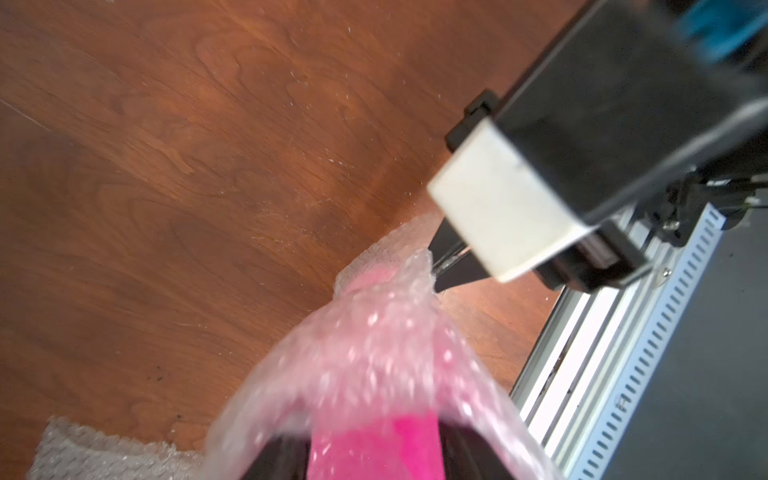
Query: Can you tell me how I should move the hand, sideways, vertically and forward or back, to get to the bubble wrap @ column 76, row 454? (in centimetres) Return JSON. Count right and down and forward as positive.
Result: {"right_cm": -23.8, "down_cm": 14.3, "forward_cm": 5.7}
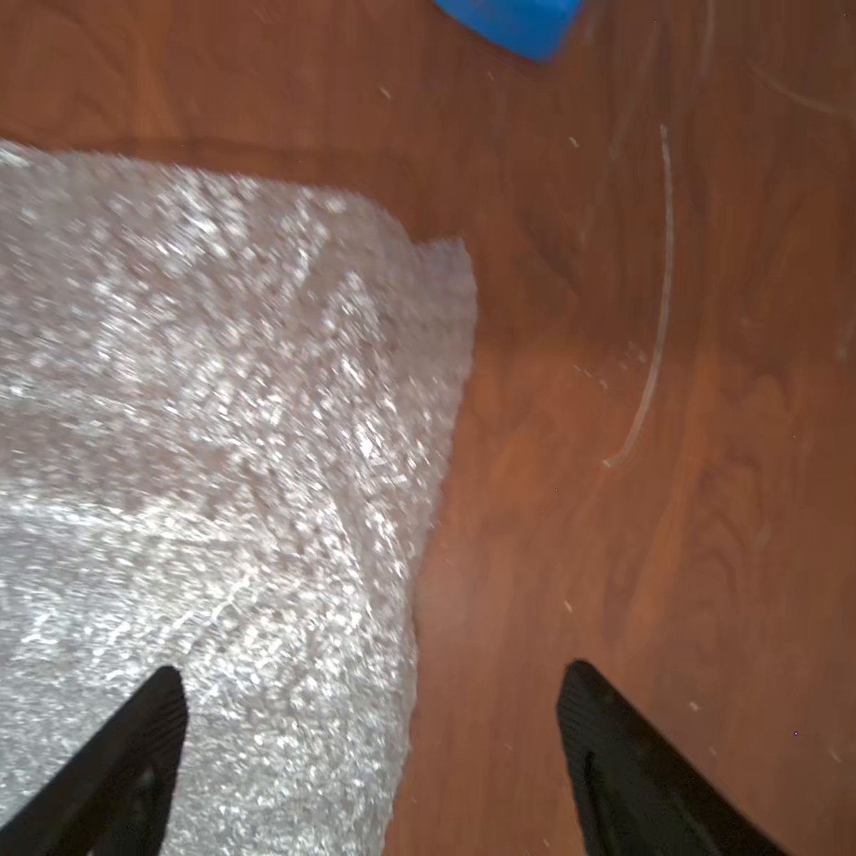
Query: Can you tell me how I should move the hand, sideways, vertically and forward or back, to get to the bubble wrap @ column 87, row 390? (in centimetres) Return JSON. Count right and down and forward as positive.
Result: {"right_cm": -10.9, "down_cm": -1.7, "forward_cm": 10.1}
